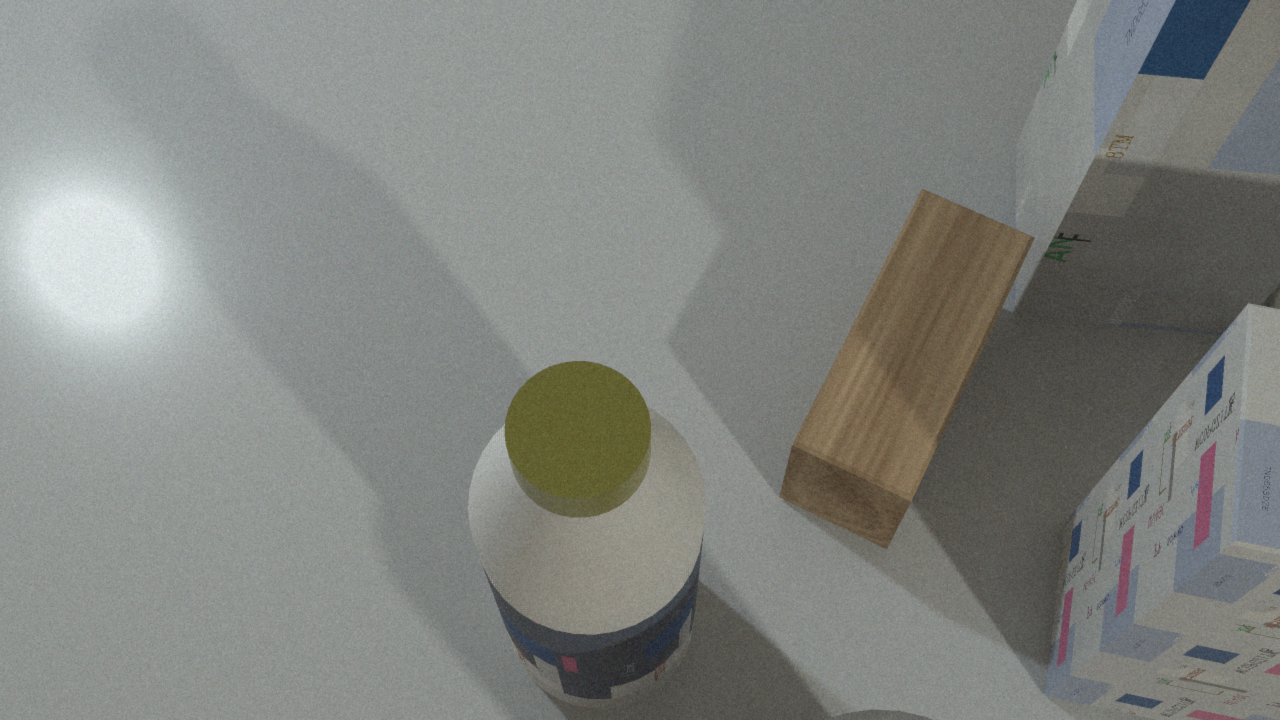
nearer of the block near [903, 368] and the bottle near [590, 535] ... the bottle
the point at [31, 89] or the point at [932, 310] farther away ... the point at [31, 89]
the point at [1106, 518] vs the point at [1189, 382] nearer ... the point at [1189, 382]
distance between the bottle near [590, 535] and the block near [903, 368] ... 14.3 centimetres
distance camera to the point at [1057, 692] ... 44.8 centimetres
